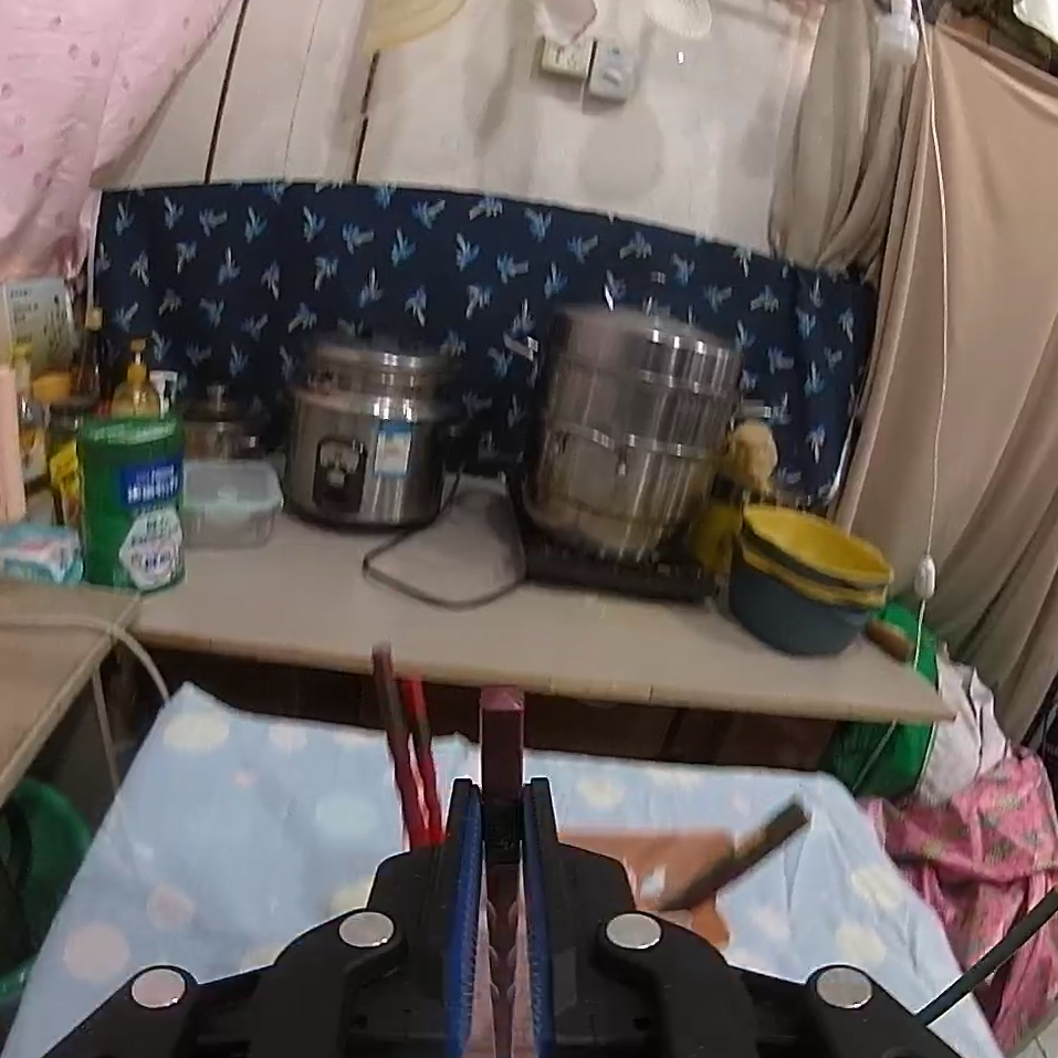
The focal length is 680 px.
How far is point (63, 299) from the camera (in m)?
0.927
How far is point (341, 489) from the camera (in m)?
0.897
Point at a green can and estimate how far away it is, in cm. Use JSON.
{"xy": [132, 501], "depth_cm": 63.4}
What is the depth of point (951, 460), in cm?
105.8
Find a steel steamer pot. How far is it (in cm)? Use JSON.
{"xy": [638, 429], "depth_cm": 81.4}
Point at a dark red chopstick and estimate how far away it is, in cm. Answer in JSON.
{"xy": [502, 755], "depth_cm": 11.5}
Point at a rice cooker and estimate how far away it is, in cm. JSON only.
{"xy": [367, 451], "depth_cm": 87.9}
